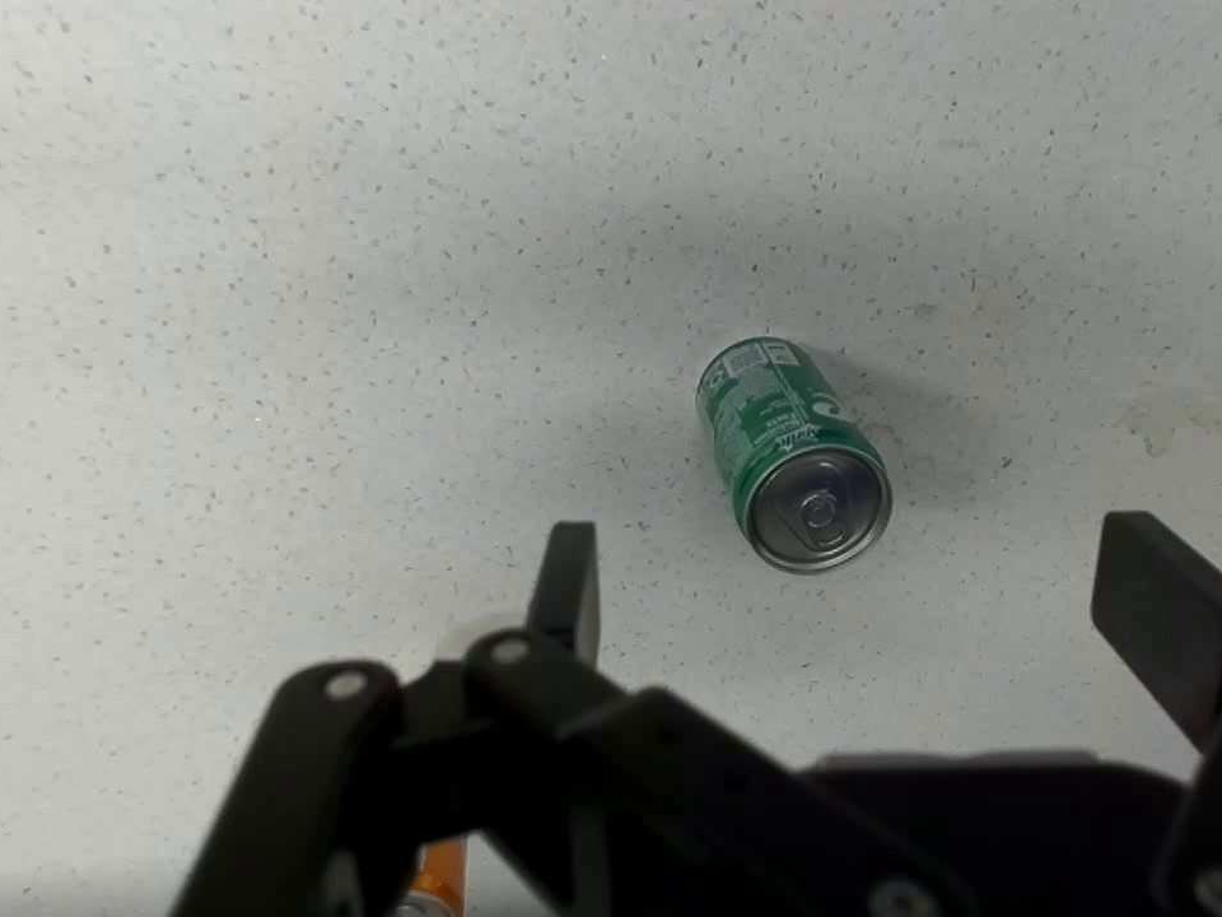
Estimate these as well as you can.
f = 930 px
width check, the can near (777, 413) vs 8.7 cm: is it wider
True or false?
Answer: False
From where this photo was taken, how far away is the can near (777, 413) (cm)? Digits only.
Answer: 33.9
